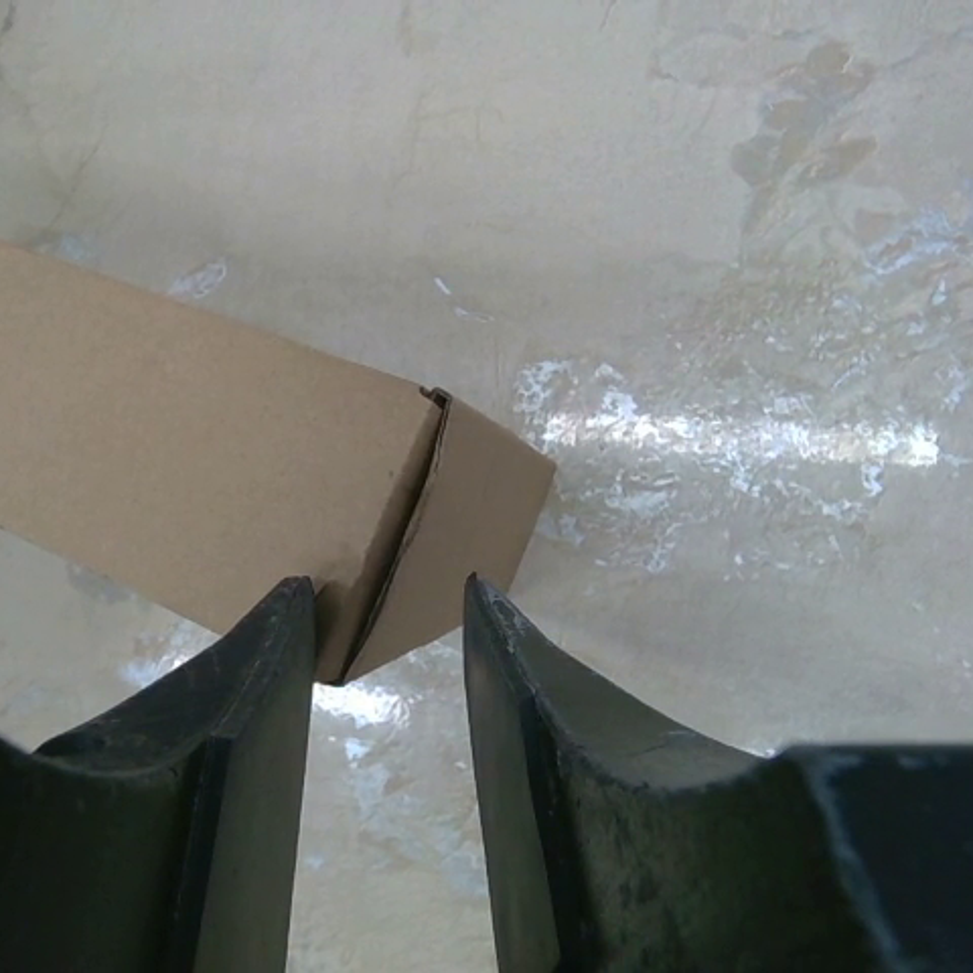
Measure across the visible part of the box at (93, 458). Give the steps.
Physical size ≈ 5.8 cm
Endpoints: (61, 554), (149, 295)
Size in pixels = √((149 - 61)² + (554 - 295)²) = 274 px
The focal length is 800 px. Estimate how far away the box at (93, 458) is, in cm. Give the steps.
Depth = focal length · physical size / size in pixels = 800 · 5.8 / 274 = 16.9 cm
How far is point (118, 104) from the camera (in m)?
0.39
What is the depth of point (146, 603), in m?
0.38
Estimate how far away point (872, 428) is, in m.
0.29
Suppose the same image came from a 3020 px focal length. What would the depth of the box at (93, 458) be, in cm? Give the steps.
Depth = focal length · physical size / size in pixels = 3020 · 5.8 / 274 = 63.9 cm
